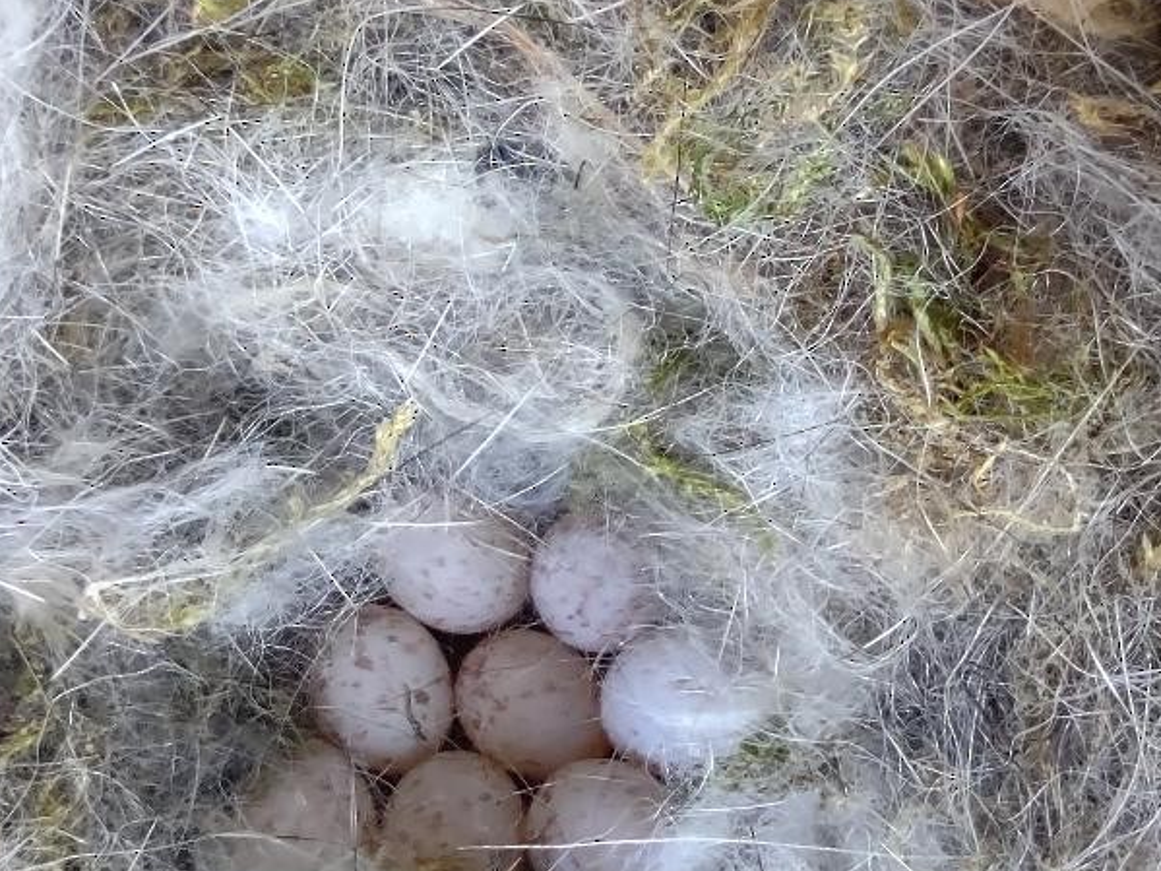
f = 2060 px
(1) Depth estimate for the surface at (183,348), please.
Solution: 18.1 centimetres.
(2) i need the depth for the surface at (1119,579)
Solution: 17.2 centimetres.
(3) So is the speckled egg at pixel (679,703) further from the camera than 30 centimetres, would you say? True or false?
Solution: False.
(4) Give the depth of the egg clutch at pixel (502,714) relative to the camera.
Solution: 19.5 centimetres.
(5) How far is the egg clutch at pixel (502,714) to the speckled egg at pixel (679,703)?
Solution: 1.8 centimetres.
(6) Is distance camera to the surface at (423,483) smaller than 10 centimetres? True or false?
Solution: False.
